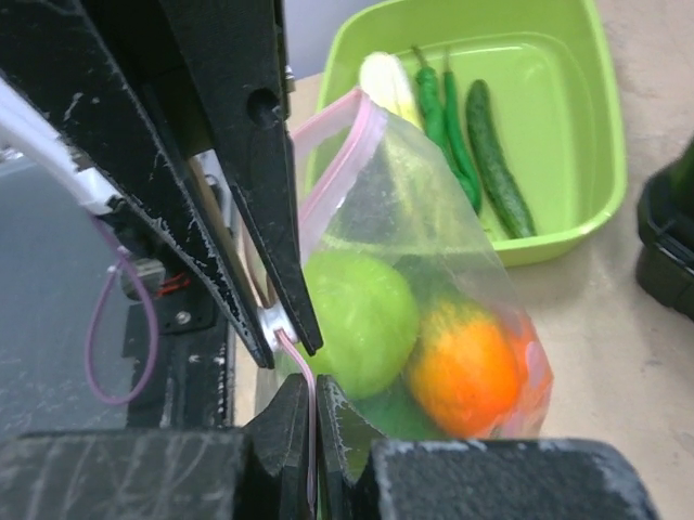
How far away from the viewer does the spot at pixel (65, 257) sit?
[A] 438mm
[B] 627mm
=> B
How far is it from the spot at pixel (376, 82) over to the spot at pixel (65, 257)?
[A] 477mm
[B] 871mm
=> A
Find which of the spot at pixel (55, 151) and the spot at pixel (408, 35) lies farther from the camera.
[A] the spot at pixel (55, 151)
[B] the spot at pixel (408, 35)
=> B
